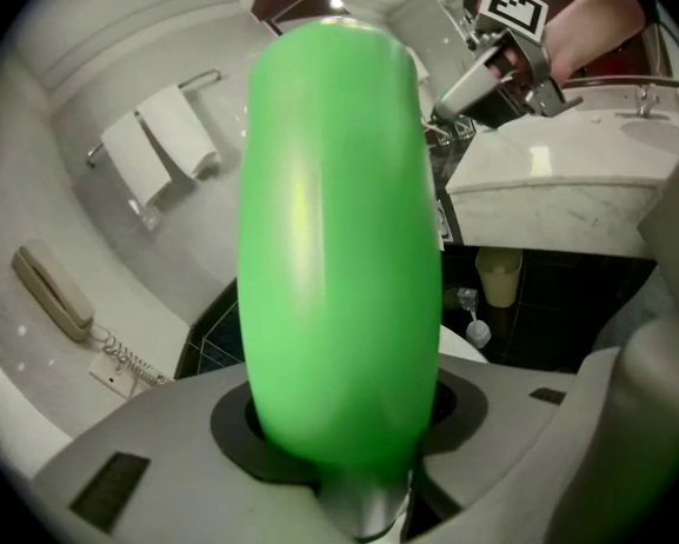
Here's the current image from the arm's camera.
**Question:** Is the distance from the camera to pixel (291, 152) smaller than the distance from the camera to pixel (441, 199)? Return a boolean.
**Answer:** true

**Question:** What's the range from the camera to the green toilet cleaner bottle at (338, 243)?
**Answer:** about 4.5 cm

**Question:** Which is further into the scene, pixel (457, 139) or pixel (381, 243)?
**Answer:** pixel (457, 139)

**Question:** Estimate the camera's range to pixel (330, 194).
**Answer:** about 4.5 cm

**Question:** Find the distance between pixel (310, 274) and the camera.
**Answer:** about 4.6 cm

